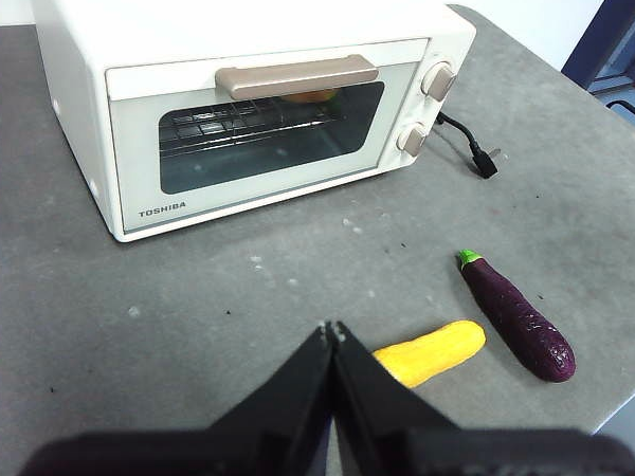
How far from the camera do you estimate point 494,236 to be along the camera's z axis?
588 mm

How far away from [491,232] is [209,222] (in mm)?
341

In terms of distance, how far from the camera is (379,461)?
0.068 m

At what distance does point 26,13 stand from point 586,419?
2.709ft

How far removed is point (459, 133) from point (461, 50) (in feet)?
0.839

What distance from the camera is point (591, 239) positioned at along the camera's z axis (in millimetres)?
625

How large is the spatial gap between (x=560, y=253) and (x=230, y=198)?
41.0 cm

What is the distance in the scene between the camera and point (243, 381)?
0.398m

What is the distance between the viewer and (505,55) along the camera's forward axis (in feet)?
3.135

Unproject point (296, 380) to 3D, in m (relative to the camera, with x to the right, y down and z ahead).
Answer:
(-0.004, 0.028, 0.095)

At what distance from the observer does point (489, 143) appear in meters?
0.728

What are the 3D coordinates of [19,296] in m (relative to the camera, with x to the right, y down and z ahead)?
(-0.247, 0.049, 0.408)

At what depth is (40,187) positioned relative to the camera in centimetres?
48.9

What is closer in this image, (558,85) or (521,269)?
(521,269)

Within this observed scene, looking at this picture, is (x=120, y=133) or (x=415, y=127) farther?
(x=415, y=127)

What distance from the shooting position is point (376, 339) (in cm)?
45.3

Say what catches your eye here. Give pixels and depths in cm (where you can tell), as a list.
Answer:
- dark grey table (144, 324): 41.4 cm
- potato (312, 95)

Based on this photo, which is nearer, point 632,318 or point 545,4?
point 632,318
